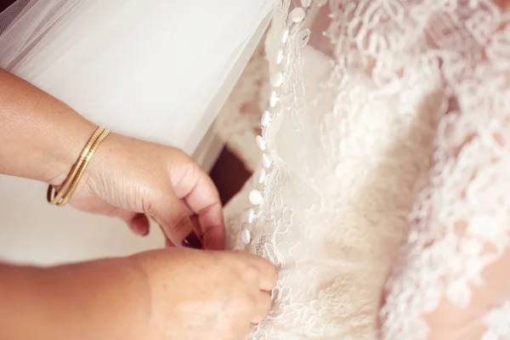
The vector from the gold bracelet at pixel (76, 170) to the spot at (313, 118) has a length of 0.178 metres.
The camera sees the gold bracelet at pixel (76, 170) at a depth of 0.500 metres.
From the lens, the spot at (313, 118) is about 0.443 metres away.
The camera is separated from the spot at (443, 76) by 0.383 metres.
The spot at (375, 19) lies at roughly 0.385 metres from the camera.
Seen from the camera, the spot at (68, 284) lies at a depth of 0.384 metres.
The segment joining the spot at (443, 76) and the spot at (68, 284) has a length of 0.237 metres.
